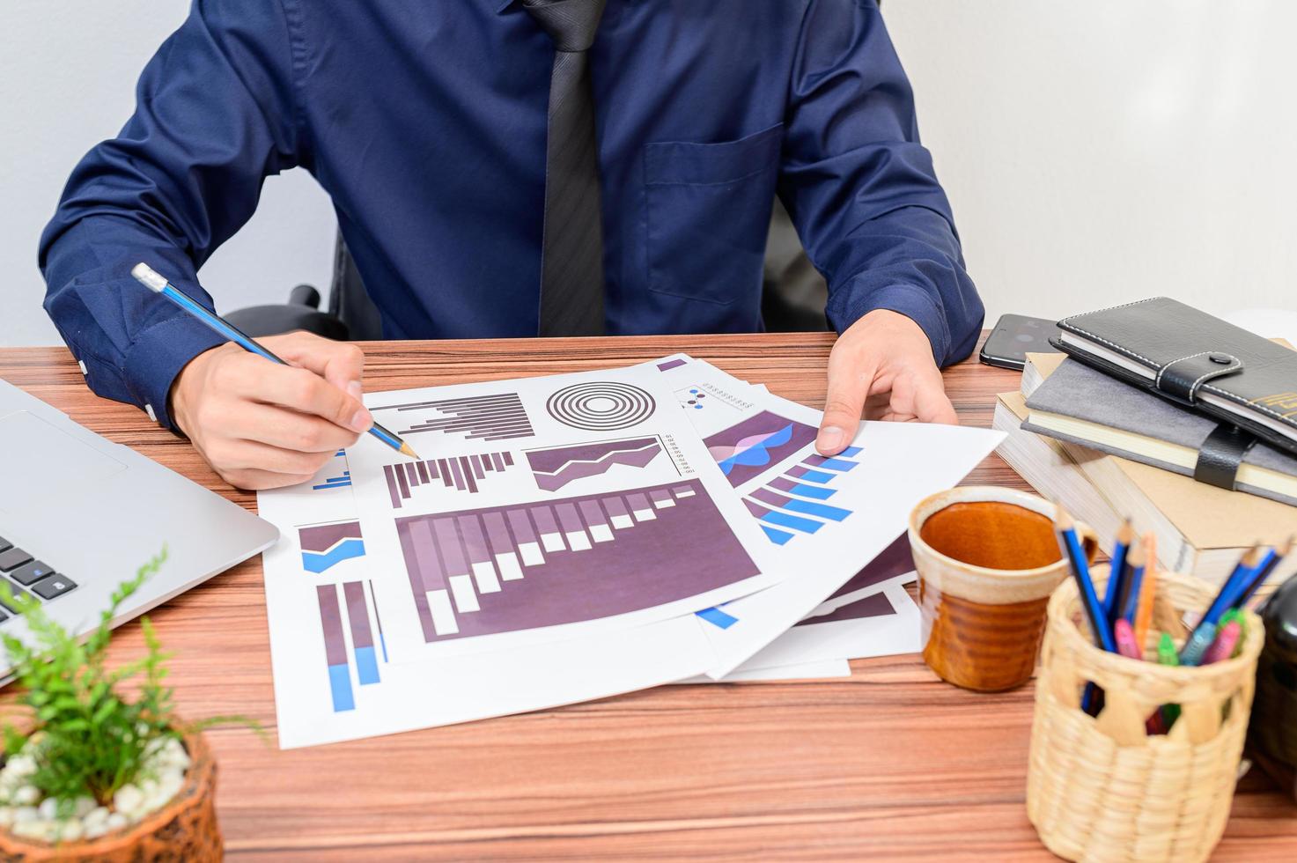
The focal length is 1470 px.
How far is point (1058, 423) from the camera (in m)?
0.78
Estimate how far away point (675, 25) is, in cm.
109.8
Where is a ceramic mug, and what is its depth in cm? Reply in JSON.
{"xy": [987, 581], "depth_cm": 64.8}
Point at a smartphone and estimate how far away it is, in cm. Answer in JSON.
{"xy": [1017, 340], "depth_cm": 100.6}
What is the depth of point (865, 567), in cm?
74.4
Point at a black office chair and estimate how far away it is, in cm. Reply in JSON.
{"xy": [366, 322], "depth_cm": 123.3}
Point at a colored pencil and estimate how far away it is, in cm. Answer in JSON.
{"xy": [240, 337], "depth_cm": 83.0}
